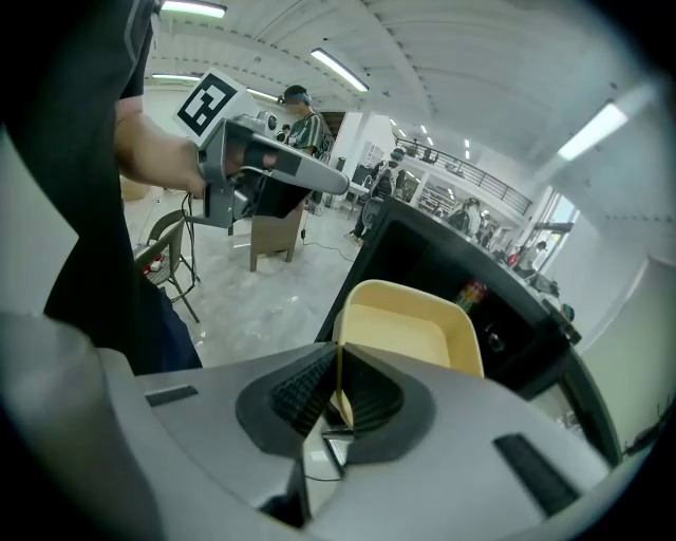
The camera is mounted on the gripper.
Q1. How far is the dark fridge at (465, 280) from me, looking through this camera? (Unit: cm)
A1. Depth: 33.4cm.

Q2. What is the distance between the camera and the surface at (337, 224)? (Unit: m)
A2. Around 3.078m.

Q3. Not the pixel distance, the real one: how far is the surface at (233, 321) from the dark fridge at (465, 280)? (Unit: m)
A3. approx 1.258m

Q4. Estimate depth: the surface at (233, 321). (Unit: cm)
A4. Around 95.5cm.

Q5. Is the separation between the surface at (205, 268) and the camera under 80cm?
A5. no

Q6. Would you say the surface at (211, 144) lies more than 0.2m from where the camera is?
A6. no

